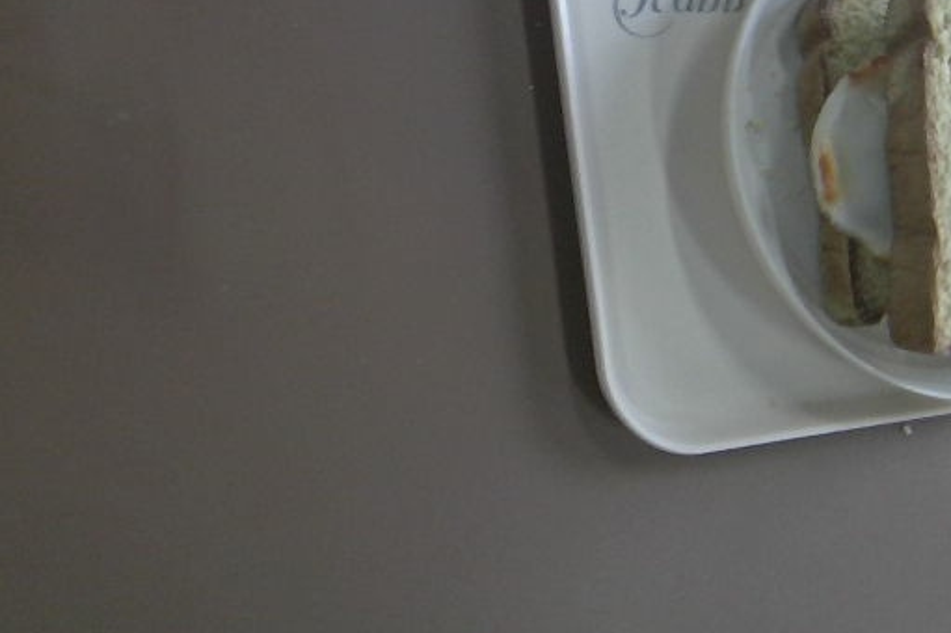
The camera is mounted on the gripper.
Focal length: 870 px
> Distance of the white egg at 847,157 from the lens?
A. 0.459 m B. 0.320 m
B.
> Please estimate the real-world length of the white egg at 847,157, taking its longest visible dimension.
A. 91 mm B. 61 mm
B.
